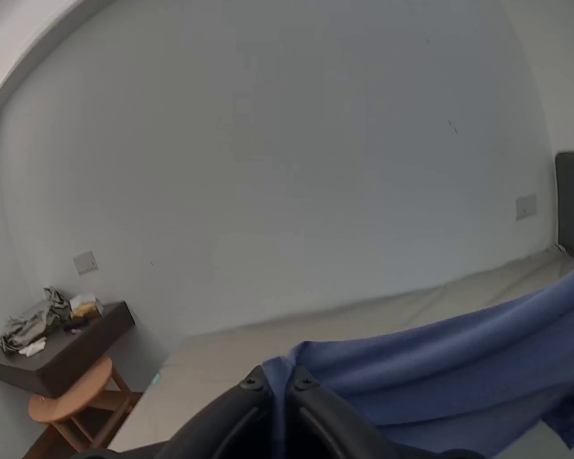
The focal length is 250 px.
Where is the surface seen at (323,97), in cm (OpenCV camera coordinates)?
(13.4, -49.2, 86.1)

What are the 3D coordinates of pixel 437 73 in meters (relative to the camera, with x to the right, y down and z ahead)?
(0.612, -0.657, 0.804)

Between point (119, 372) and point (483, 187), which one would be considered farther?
point (119, 372)

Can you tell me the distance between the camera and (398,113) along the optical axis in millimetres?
852

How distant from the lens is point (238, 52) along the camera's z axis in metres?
0.842

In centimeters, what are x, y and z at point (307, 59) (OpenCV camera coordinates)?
(7.9, -65.3, 83.6)

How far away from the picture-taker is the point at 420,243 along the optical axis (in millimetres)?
928

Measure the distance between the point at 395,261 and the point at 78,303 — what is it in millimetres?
1429

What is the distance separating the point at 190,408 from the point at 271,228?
0.691m

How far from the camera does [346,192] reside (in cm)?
91.6

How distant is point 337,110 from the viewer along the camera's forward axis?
86.7cm

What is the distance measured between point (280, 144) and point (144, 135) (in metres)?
0.580

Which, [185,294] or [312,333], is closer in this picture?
[312,333]

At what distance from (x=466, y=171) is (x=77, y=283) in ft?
6.471

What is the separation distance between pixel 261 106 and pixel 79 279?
126.7cm

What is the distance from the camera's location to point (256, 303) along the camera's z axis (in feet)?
3.326

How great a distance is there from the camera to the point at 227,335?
0.993 m

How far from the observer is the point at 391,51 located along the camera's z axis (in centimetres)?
80.5

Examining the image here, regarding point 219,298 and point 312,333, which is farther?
point 219,298

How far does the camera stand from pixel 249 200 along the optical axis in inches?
37.15

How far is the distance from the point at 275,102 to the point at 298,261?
2.006 feet
